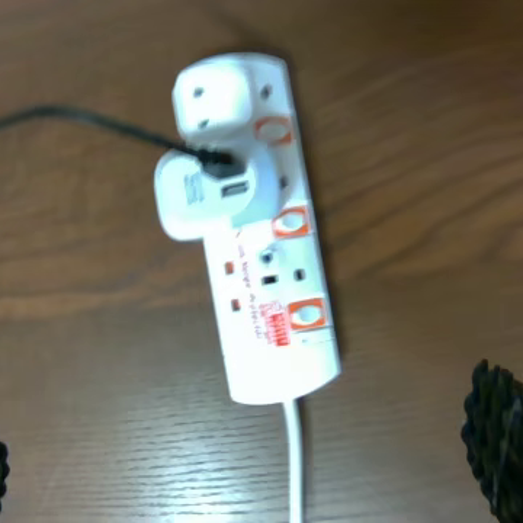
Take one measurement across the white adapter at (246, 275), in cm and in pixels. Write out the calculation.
Actual size ≈ 20.7 cm
Edge pixels: (208, 59), (270, 403)
Apparent size = sqrt((270 - 208)^2 + (403 - 59)^2) = 350 px
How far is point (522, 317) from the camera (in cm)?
26.8
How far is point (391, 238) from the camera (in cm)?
28.4
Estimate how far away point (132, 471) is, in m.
0.32
